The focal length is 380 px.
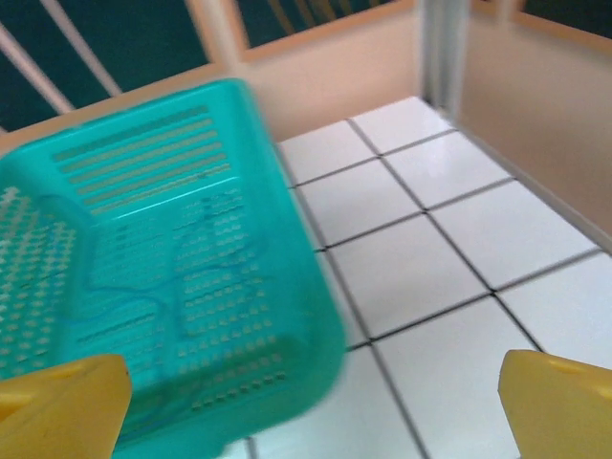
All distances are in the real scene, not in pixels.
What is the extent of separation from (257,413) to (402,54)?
465 mm

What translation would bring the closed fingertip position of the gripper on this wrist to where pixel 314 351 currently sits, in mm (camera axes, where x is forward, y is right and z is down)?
(75, 2, 18)

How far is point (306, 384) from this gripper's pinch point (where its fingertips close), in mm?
69

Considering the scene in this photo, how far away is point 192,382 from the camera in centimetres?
27.9

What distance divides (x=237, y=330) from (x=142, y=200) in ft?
0.71

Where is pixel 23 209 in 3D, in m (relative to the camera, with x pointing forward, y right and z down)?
(0.357, -0.270, -0.023)

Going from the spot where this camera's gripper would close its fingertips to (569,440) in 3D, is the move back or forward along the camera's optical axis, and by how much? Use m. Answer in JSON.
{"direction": "back", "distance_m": 0.023}

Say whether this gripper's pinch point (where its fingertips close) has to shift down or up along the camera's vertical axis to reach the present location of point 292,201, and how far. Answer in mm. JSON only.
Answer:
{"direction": "up", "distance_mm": 54}

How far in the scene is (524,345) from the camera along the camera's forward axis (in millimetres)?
251

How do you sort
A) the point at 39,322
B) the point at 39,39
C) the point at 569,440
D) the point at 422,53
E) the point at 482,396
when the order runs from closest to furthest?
1. the point at 569,440
2. the point at 482,396
3. the point at 39,322
4. the point at 39,39
5. the point at 422,53

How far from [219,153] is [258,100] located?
0.290ft

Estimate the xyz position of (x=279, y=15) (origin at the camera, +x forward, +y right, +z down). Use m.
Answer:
(0.406, -0.028, -0.235)

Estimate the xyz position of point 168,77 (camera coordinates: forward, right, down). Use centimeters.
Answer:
(41.2, -15.0, -17.1)

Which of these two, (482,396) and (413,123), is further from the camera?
(413,123)

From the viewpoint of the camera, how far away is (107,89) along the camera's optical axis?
40.0cm

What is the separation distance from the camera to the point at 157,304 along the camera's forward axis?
0.34 metres

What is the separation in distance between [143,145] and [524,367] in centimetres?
40.8

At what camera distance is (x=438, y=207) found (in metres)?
0.35

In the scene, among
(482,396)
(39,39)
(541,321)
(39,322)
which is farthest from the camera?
(39,39)

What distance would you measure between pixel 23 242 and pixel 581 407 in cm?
41.0

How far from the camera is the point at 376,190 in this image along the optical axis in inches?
15.16

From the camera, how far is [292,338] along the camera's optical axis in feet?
0.93

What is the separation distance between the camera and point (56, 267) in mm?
363

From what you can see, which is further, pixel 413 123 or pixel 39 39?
pixel 413 123

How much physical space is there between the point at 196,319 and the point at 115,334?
0.246 ft

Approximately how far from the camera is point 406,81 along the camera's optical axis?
0.50 metres

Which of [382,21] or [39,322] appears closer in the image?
[39,322]
